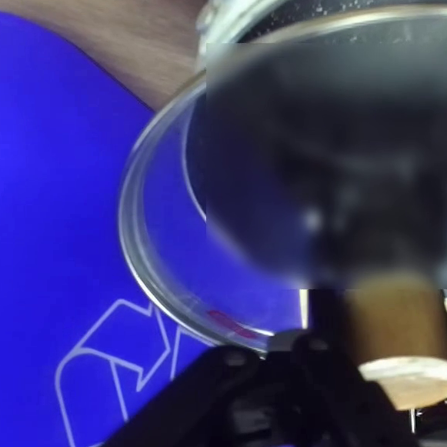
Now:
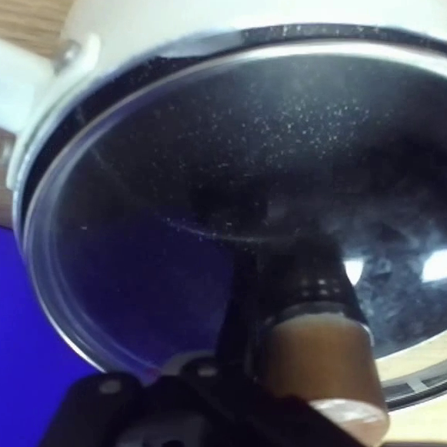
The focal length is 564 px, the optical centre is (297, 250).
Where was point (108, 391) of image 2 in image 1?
on the gripper
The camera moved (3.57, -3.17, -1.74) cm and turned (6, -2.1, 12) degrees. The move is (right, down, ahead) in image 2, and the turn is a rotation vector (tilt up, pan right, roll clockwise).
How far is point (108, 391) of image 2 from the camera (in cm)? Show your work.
Match in image 1: it moves with the camera, so can't triangulate
Depth ≈ 10.6 cm
